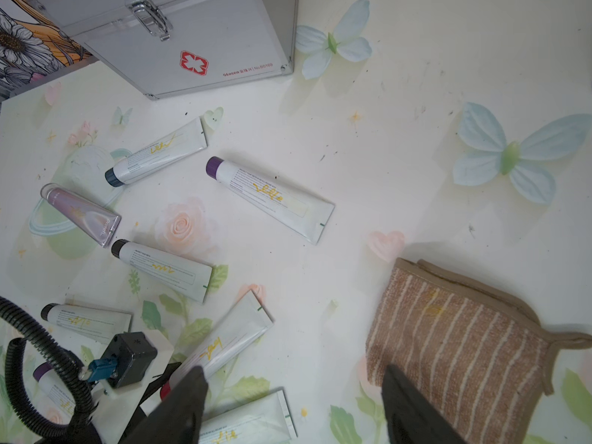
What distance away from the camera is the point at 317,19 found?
1.170 feet

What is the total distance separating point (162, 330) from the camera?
0.350 m

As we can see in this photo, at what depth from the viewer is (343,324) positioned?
28.2 cm

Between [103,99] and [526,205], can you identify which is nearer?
[526,205]

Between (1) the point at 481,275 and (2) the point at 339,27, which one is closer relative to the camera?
(1) the point at 481,275

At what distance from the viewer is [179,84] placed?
1.267ft

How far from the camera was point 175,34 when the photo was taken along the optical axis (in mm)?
305

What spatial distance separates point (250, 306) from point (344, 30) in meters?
0.360

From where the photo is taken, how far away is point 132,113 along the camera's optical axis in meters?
0.441

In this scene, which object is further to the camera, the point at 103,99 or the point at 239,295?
the point at 103,99

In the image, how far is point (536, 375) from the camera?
0.692ft

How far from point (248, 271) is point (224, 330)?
0.077 metres

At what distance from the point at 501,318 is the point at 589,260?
0.324 feet

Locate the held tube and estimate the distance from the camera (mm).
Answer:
[228,344], 316 mm

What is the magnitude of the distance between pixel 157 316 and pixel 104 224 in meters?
0.171

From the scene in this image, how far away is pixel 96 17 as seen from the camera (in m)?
0.284

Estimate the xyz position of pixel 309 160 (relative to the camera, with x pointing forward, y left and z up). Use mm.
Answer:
(325, -17, 73)

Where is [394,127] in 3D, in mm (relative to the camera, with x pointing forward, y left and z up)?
(300, -117, 103)
